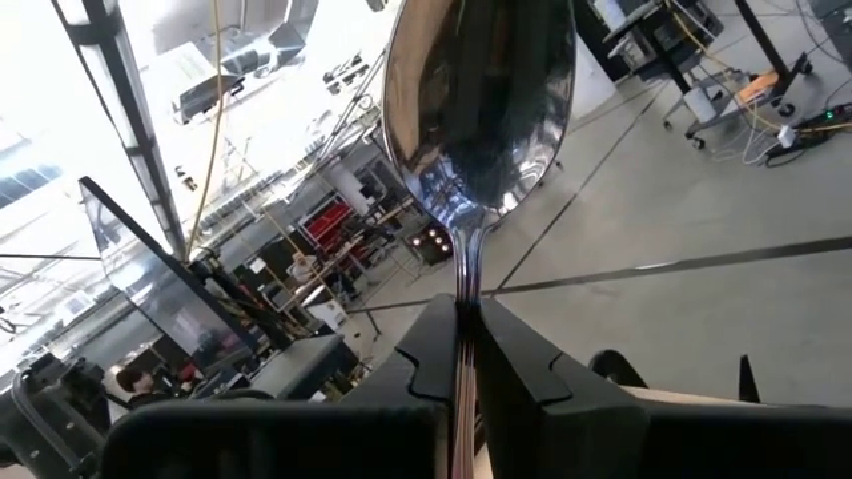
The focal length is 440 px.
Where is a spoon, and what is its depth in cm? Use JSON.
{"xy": [481, 55], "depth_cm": 8.7}
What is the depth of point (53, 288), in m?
3.655
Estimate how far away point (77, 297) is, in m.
3.741
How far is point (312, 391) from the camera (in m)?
1.013
